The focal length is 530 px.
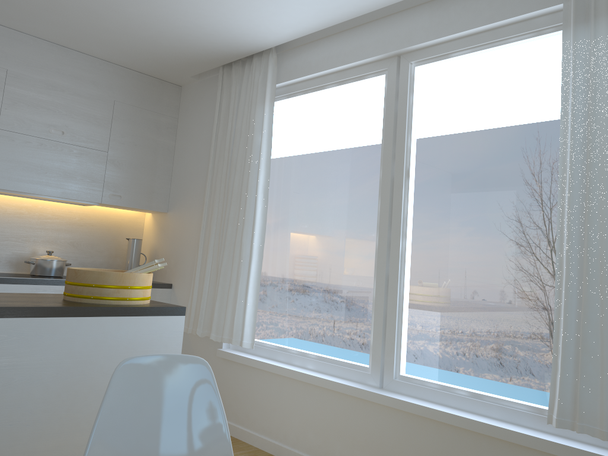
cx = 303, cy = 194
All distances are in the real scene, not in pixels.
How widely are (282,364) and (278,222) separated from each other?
3.15 feet

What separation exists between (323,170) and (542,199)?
1.43m

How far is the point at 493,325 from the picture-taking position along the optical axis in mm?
2527

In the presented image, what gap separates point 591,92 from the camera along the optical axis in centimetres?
220

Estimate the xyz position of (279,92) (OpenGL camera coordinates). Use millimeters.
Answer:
(-181, 750, -3867)

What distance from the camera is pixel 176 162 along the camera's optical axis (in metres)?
4.63

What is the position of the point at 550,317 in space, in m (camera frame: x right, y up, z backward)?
(1.10, -0.55, -2.35)

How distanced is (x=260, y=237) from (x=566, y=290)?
2014mm

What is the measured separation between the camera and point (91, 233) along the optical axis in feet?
14.8

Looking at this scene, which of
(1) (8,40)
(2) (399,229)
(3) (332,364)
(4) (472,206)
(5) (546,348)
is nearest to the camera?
(5) (546,348)

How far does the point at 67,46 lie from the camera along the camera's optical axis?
4.01m

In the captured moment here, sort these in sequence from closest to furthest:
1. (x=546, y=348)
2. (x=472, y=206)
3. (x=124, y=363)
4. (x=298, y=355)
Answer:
(x=124, y=363) → (x=546, y=348) → (x=472, y=206) → (x=298, y=355)

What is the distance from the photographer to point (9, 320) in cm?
188

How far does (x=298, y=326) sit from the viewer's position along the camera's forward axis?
3421 millimetres

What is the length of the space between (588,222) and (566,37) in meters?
0.86

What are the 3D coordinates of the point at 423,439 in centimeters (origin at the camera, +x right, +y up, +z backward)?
(59, -121, -259)

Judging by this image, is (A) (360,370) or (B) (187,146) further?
(B) (187,146)

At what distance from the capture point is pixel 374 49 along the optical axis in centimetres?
320

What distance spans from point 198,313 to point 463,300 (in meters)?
2.06

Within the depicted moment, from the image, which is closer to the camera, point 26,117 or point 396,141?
point 396,141

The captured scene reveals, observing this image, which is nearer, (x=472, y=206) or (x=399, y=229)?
(x=472, y=206)

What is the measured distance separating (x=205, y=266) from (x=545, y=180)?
2432mm

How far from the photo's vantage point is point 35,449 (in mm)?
1921
